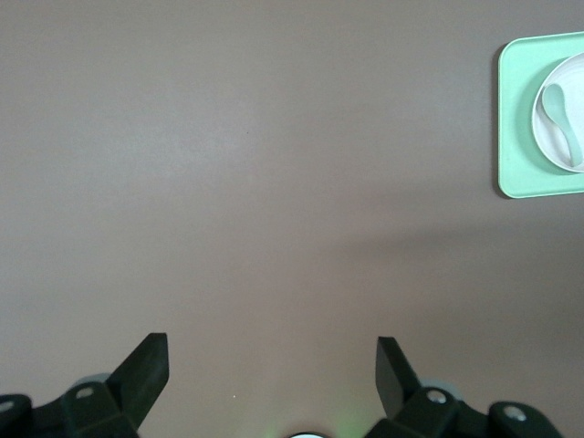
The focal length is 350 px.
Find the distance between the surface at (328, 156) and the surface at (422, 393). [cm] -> 54.5 centimetres
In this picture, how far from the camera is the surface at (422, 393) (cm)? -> 10.7 centimetres
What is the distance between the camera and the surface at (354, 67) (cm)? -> 60.0 centimetres
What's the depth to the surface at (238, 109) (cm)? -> 61.4 centimetres
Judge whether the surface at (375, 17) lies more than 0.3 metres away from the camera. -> yes
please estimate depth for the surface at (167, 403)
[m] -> 0.709 metres
